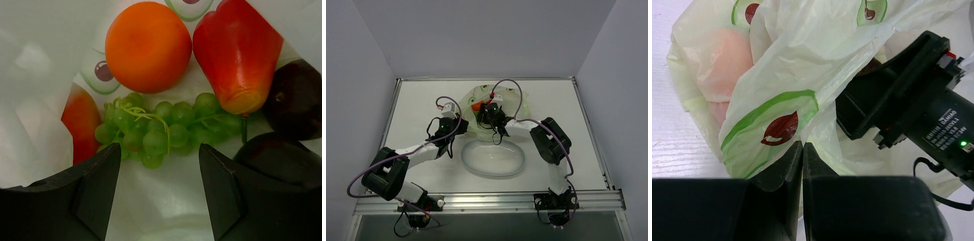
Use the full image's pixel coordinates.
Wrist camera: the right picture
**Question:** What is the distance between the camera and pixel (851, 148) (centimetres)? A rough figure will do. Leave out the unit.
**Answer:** 27

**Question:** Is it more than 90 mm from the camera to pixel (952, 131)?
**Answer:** Yes

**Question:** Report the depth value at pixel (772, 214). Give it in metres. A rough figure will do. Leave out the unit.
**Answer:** 0.05

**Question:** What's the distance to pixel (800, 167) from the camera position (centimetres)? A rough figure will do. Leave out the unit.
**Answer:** 9

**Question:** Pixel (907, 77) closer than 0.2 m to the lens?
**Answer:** Yes

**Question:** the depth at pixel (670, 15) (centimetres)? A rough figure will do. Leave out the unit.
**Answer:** 23

